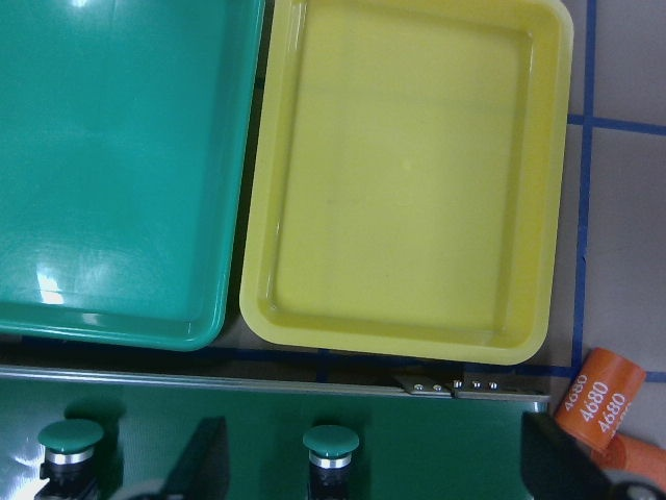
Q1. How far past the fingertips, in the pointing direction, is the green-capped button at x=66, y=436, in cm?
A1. 15.3 cm

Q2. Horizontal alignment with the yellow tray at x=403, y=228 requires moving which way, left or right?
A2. right

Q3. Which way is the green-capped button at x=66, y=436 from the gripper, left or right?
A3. left

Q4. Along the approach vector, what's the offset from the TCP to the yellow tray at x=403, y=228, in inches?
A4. 11.0 in

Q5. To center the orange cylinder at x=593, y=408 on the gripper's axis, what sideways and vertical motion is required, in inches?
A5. 8.3 in to the right, 4.2 in down

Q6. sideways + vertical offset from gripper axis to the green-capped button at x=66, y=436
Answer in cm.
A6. 19.2 cm to the left, 8.5 cm down

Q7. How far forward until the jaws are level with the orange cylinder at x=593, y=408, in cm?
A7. 24.6 cm

